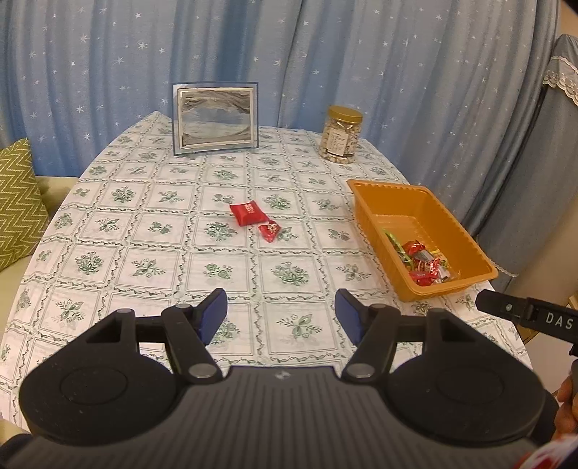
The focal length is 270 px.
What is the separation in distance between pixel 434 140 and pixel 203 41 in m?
0.942

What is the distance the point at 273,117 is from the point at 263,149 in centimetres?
22.6

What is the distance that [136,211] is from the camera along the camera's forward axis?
43.0cm

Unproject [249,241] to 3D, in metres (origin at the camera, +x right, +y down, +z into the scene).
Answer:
(-0.051, 0.020, 0.423)

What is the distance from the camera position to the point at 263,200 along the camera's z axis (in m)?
0.512

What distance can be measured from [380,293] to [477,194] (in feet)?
4.123

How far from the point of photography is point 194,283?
34.2 cm

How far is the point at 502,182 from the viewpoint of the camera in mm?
1054

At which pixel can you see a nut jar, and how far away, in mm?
(341, 135), 659 mm

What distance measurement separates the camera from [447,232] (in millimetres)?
466

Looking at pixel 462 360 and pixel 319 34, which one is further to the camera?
pixel 319 34

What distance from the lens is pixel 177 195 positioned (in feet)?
1.584

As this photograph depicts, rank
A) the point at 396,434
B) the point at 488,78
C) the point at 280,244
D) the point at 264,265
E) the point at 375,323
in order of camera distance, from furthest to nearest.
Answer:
the point at 488,78 > the point at 280,244 > the point at 264,265 > the point at 375,323 > the point at 396,434

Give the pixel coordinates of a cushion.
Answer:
(18, 202)

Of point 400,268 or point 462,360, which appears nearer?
point 462,360

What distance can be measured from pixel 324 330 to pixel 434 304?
0.642 ft

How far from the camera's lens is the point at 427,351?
0.062 m

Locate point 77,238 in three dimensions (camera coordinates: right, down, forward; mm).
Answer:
(-339, 17, 352)

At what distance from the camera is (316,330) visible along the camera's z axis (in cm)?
31.6
